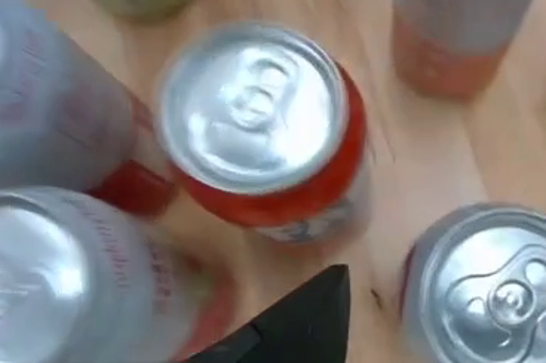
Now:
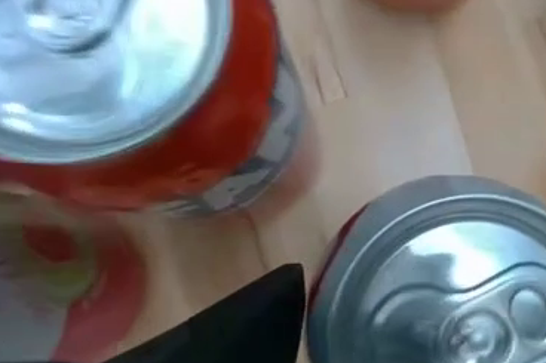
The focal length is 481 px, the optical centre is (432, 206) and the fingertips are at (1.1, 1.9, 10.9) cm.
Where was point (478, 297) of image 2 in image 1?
[506, 272]
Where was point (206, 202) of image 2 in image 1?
[308, 228]
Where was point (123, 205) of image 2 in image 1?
[262, 224]
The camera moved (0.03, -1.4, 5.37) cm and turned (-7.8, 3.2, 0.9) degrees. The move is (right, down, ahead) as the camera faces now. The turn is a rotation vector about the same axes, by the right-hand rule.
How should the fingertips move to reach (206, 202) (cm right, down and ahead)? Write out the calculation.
In image 1: (308, 228)
Lens distortion: small
Without the rotation = (308, 228) rotated by (7.8, -3.2, -0.9) degrees = (278, 164)
Disparity in x = 278 - 206 = 72 px
Pixels from centre = 278 - 432 = -154 px
Depth = (focal length × move right - pixels from centre × move ahead) / disparity = (481 × 0.03 - (-154) × 5.37) / 72 = (14.43 - (-826.98)) / 72 = 841.41 / 72 = 11.7 cm
Right of the camera = (x - centre x) × depth / focal length = (206 - 432) × 11.7 / 481 = -5.5 cm
Down from the camera = (y - centre y) × depth / focal length = (202 - 206) × 11.7 / 481 = -0.1 cm
Offset = (right, down, depth) - fingertips = (-5.5, -0.1, 11.7) - (1.1, 1.9, 10.9) = (-6.6, -2.0, 0.8) cm
Between the fingers? no
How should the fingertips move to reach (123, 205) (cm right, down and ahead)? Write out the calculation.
In image 1: (262, 224)
Lens distortion: small
Without the rotation = (262, 224) rotated by (7.8, -3.2, -0.9) degrees = (230, 161)
Disparity in x = 230 - 123 = 107 px
Pixels from centre = 230 - 432 = -202 px
Depth = (focal length × move right - pixels from centre × move ahead) / disparity = (481 × 0.03 - (-202) × 5.37) / 107 = (14.43 - (-1084.74)) / 107 = 1099.17 / 107 = 10.3 cm
Right of the camera = (x - centre x) × depth / focal length = (123 - 432) × 10.3 / 481 = -6.6 cm
Down from the camera = (y - centre y) × depth / focal length = (205 - 206) × 10.3 / 481 = 0.0 cm
Offset = (right, down, depth) - fingertips = (-6.6, 0.0, 10.3) - (1.1, 1.9, 10.9) = (-7.7, -1.9, -0.6) cm
Between the fingers? no
